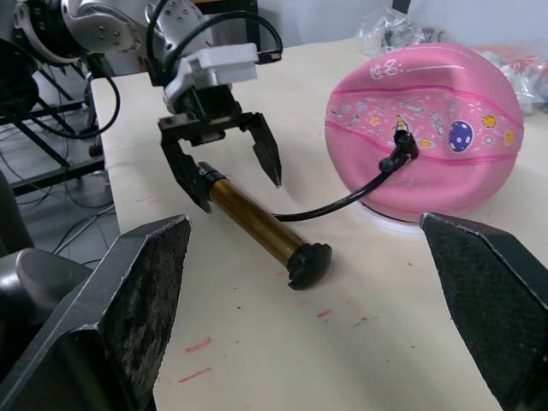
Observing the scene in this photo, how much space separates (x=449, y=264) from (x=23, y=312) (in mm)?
411

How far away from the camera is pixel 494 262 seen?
0.226 feet

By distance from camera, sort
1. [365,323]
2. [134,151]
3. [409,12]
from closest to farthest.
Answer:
[365,323] → [134,151] → [409,12]

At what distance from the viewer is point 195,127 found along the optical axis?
0.301m

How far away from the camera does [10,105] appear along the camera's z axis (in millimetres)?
345

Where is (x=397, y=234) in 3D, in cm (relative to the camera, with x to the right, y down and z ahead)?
(12.2, 3.0, 33.2)

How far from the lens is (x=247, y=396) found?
0.724ft

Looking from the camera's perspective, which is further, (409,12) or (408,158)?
(409,12)

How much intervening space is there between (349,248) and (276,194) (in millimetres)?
110

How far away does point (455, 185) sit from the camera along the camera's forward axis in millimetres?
263

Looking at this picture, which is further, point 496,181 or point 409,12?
point 409,12

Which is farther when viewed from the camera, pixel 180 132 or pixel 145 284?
pixel 180 132

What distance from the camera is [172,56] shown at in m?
0.284

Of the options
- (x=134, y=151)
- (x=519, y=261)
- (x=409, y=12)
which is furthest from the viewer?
(x=409, y=12)

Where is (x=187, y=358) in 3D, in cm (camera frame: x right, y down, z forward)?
(-6.3, 11.2, 24.2)

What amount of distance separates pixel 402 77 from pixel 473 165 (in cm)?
10.3

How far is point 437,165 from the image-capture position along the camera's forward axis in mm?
267

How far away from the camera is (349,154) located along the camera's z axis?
0.335 meters

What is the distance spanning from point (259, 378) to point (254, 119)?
9.08 inches

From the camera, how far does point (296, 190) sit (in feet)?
1.294

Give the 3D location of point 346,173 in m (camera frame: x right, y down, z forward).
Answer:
(0.072, -0.030, 0.336)

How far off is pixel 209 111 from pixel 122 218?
0.168 metres

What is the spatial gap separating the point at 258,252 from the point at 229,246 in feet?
0.098
